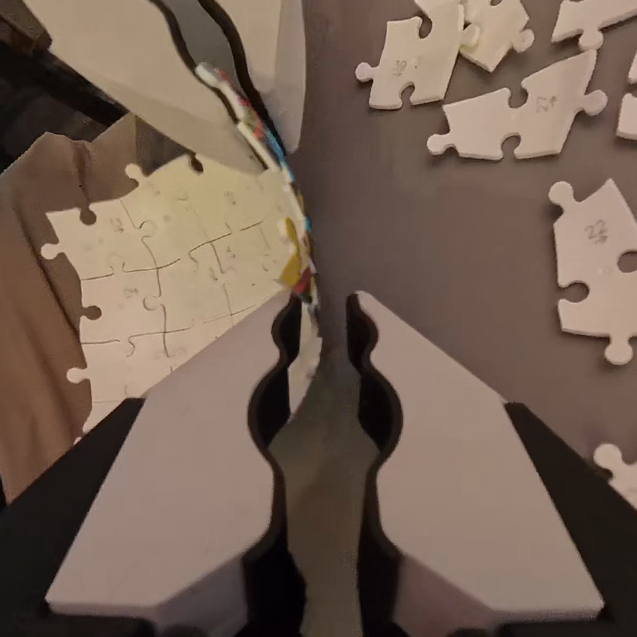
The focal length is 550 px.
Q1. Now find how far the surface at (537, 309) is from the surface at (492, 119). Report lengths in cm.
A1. 5.6 centimeters

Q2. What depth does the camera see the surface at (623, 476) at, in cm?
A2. 12.2 centimeters

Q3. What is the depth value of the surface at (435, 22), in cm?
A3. 17.2 centimeters

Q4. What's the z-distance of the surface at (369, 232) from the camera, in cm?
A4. 17.6 centimeters

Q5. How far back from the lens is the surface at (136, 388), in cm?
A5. 19.5 centimeters

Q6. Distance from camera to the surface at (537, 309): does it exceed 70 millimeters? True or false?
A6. true

